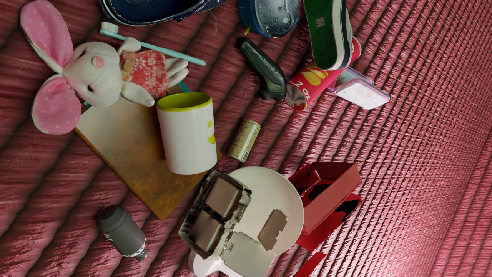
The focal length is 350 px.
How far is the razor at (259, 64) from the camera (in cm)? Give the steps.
Opposite edges: (246, 36), (276, 100)
Real size parallel to the image plane ≈ 13.5 cm
Apparent size = √((276 − 246)² + (100 − 36)²) = 71 px
Distance = focal length × real size ÷ apparent size = 350 × 13.5 ÷ 71 = 66.5 cm
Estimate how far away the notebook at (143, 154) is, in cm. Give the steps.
Opposite edges: (91, 106), (181, 200)
Real size parallel to the image plane ≈ 20.9 cm
Apparent size = √((181 − 91)² + (200 − 106)²) = 130 px
Distance = focal length × real size ÷ apparent size = 350 × 20.9 ÷ 130 = 56.3 cm
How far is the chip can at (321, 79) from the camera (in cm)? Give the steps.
Opposite edges: (286, 103), (356, 38)
Real size parallel to the image plane ≈ 21.4 cm
Apparent size = √((356 − 286)² + (103 − 38)²) = 96 px
Distance = focal length × real size ÷ apparent size = 350 × 21.4 ÷ 96 = 78.0 cm
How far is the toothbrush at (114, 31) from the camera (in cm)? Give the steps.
Opposite edges: (100, 28), (205, 62)
Real size parallel to the image plane ≈ 16.5 cm
Apparent size = √((205 − 100)² + (62 − 28)²) = 110 px
Distance = focal length × real size ÷ apparent size = 350 × 16.5 ÷ 110 = 52.5 cm
